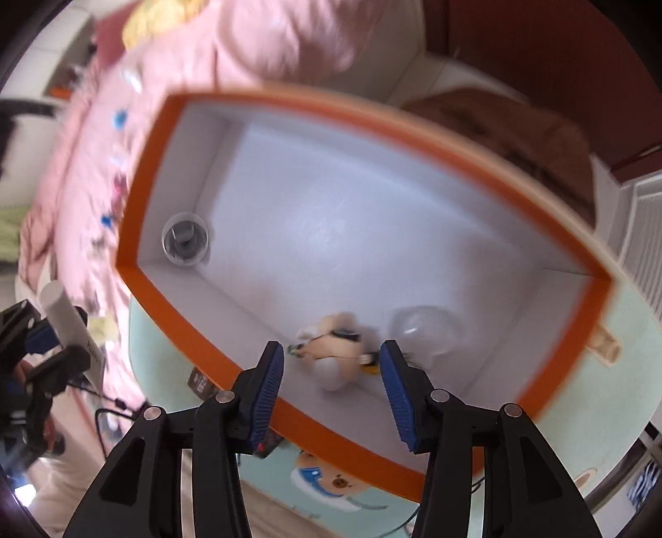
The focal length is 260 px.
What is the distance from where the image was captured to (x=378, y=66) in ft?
1.484

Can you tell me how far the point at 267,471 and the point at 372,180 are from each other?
263mm

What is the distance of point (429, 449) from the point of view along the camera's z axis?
2.50 inches

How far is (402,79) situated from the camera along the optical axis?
0.561 metres

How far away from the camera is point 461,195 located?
0.092 m

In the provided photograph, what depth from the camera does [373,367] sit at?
132 mm

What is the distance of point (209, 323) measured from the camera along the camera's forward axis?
142 mm

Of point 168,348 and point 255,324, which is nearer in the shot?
point 255,324

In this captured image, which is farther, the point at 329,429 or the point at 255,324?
the point at 255,324

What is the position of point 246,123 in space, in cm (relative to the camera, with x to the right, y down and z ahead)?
(-5.6, -10.5, 13.9)

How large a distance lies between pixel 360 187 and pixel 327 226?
0.028 metres

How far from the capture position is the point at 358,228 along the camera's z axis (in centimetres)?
12.9

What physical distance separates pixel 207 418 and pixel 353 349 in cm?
7.7

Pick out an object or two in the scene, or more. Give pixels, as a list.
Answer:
- empty clear capsule (422, 327)
- orange box (372, 114)
- tube (66, 317)

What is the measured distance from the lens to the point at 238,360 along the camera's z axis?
0.424 ft

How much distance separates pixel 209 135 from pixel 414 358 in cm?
19.1

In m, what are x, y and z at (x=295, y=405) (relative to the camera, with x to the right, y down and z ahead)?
(-0.018, 0.062, 0.117)
